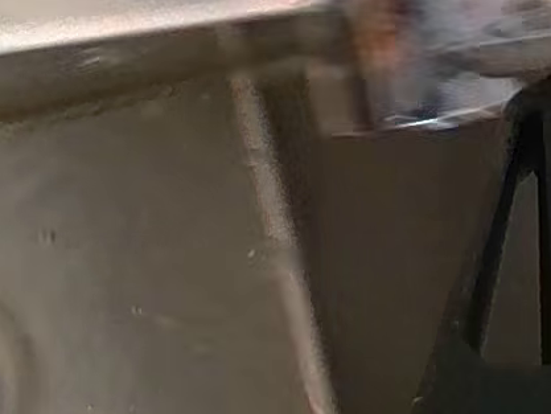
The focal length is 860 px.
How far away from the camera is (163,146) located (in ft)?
1.61

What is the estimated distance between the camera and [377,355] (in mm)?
567

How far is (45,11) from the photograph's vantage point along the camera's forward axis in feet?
0.69

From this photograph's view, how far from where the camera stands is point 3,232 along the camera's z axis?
1.362 ft

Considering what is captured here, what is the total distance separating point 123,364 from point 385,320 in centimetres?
17.4

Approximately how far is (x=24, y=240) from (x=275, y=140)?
0.18 metres

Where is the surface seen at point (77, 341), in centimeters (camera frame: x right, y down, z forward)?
(-8.8, 6.2, 43.7)

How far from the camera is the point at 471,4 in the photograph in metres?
0.20

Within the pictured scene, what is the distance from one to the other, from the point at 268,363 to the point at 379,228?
0.10 m

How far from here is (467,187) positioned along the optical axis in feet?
1.63

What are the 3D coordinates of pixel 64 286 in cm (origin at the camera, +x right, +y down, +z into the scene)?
(-9.4, 3.6, 43.6)

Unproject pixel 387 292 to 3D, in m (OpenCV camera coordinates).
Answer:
(0.073, 0.055, 0.550)

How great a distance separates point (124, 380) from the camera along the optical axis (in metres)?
0.46

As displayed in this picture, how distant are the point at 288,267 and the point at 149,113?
136mm

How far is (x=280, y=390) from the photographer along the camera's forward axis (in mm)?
536

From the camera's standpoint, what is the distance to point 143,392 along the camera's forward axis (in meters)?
0.46
